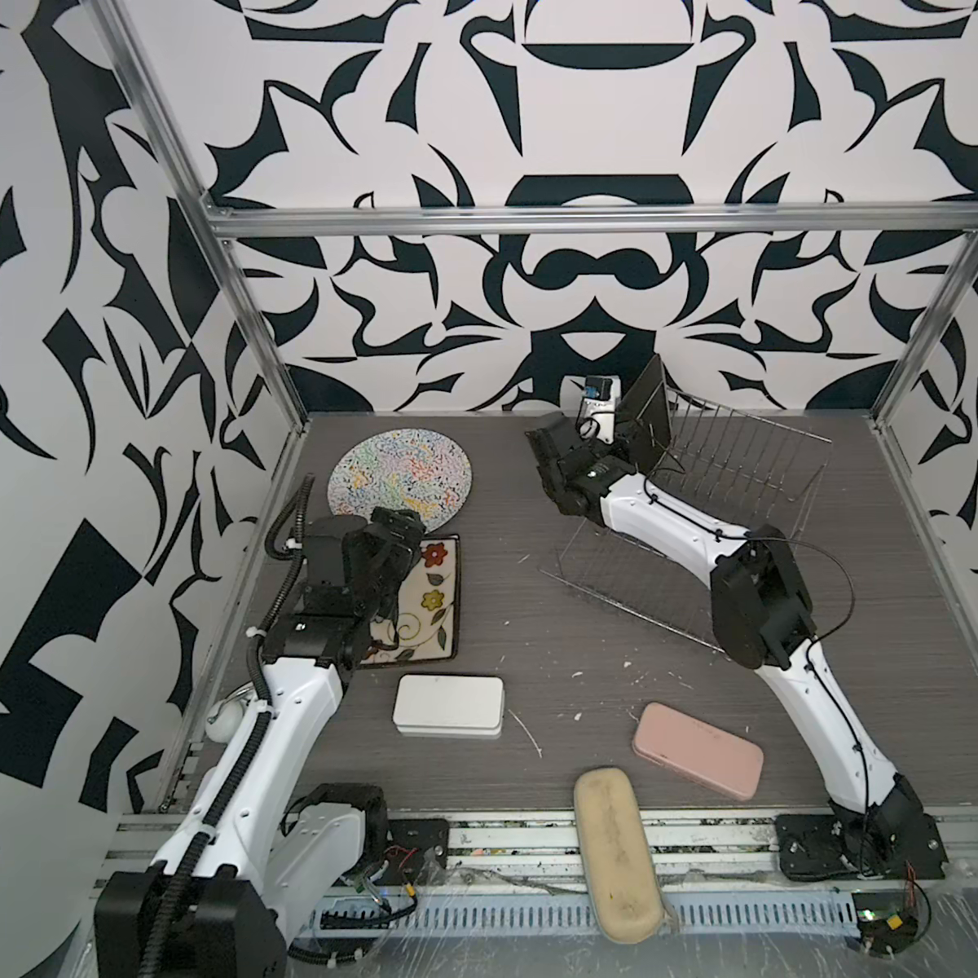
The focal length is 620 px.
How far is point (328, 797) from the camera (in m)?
0.658
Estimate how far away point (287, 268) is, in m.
1.041
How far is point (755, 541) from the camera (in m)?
0.635
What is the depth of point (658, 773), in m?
0.807
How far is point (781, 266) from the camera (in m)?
1.045
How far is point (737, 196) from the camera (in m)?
0.960
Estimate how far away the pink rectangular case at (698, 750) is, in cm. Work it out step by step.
Actual size ~ 17.1 cm
Opposite edges: (635, 725), (762, 774)
Size in the image = sqrt((762 - 635)**2 + (774 - 725)**2) = 136 px
Distance from the camera = focal length * actual size / size in the image = 620 * 17.1 / 136 = 78.0 cm
